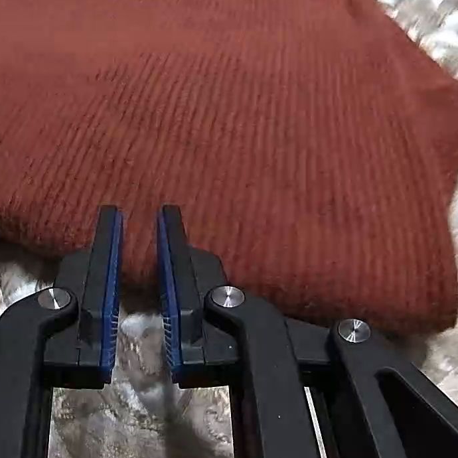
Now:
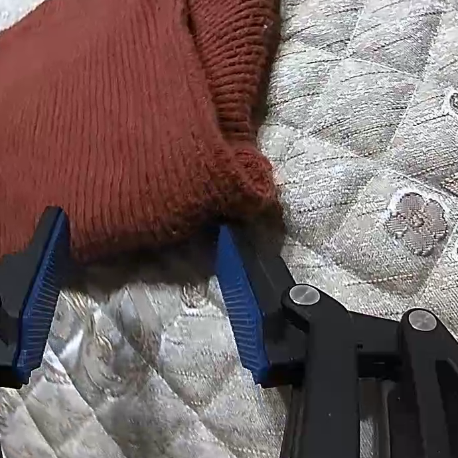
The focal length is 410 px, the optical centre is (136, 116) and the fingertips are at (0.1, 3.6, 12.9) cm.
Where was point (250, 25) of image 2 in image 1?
out of view
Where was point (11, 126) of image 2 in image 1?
[121, 85]
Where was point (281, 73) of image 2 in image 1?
out of view
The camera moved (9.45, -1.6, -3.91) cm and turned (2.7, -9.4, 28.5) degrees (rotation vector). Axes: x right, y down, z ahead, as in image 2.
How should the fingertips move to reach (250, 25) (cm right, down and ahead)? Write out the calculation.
Same point in image 1: out of view, so can't triangulate
Depth ≈ 14.2 cm
Right of the camera ≈ 4.1 cm
Down from the camera ≈ -3.3 cm
Offset = (right, down, depth) − fingertips = (4.1, -3.3, 14.2) − (0.1, 3.6, 12.9) = (4.0, -6.9, 1.3) cm
If I closed now, would that point be between the fingertips? no
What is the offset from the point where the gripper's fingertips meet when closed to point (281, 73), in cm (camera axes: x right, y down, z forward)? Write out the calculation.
Same point in image 1: out of view, so can't triangulate
Depth ≈ 14.0 cm
Right of the camera ≈ 5.2 cm
Down from the camera ≈ -1.5 cm
Offset = (right, down, depth) − fingertips = (5.2, -1.5, 14.0) − (0.1, 3.6, 12.9) = (5.1, -5.1, 1.1) cm
If I closed now, would that point be between the fingertips? no
